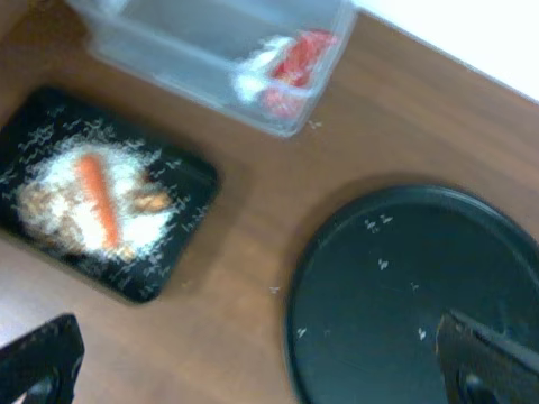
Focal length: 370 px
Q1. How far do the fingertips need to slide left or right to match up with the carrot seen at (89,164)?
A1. It's 207 millimeters to the left.

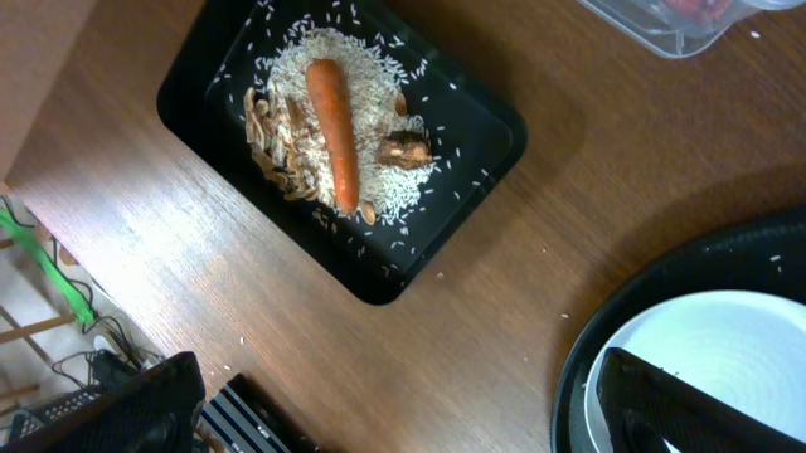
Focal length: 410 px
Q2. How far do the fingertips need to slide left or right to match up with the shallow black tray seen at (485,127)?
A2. It's 64 millimeters to the right.

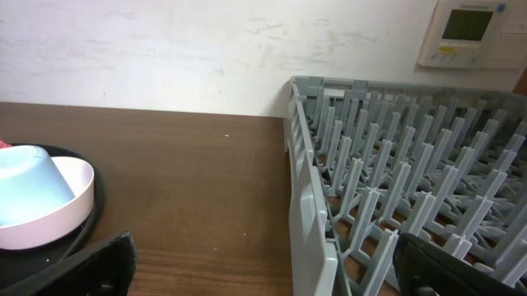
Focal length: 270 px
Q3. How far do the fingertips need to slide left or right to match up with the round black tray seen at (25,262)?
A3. It's 237 millimeters to the left.

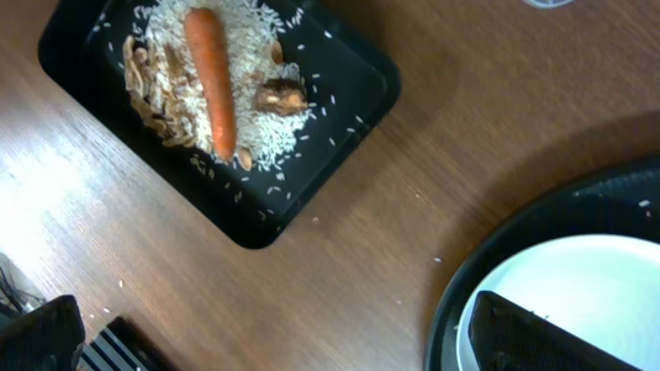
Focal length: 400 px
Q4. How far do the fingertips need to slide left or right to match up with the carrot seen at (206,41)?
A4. It's 59 millimeters to the left.

